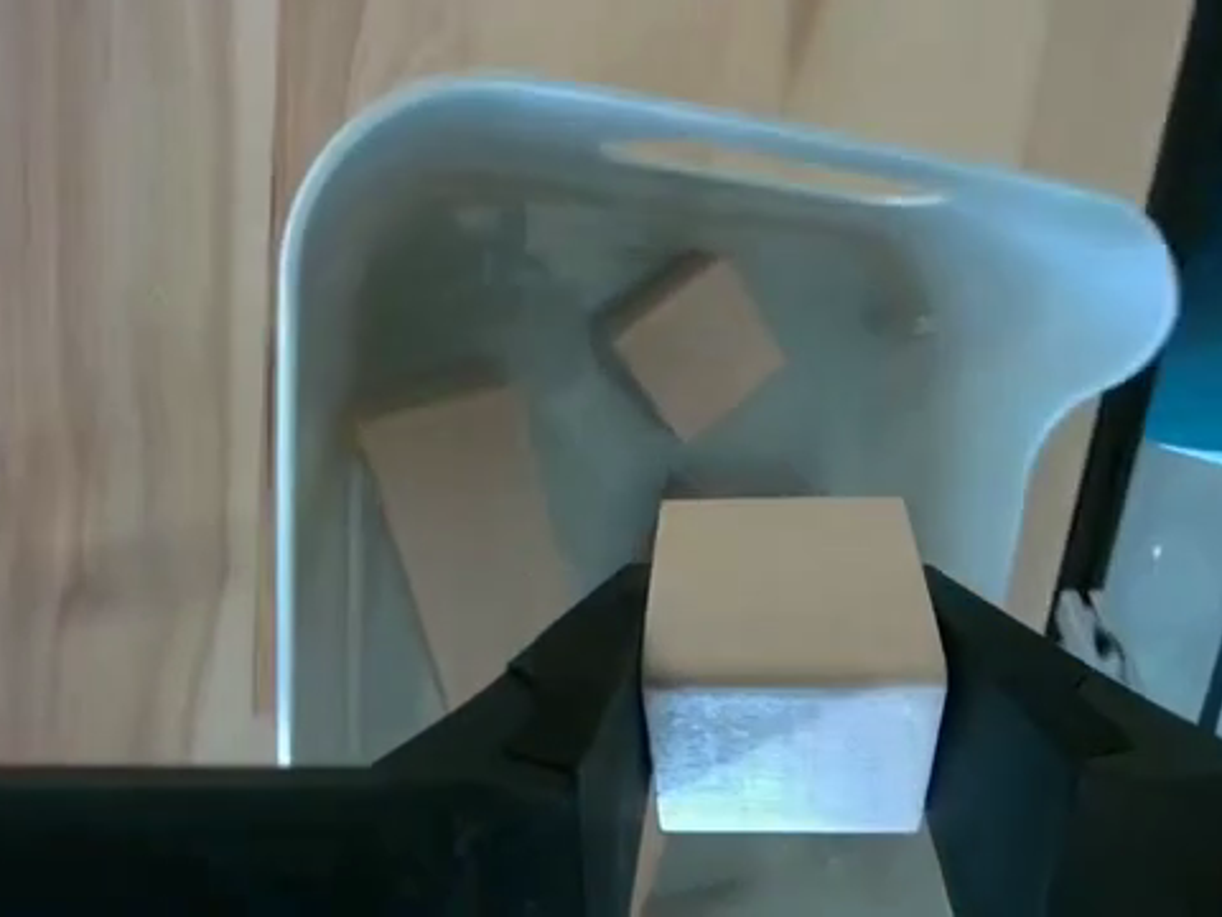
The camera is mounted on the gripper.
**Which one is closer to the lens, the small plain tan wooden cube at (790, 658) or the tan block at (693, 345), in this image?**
small plain tan wooden cube

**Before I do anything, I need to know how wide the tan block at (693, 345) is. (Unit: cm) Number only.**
3

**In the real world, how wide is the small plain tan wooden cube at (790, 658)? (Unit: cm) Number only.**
3

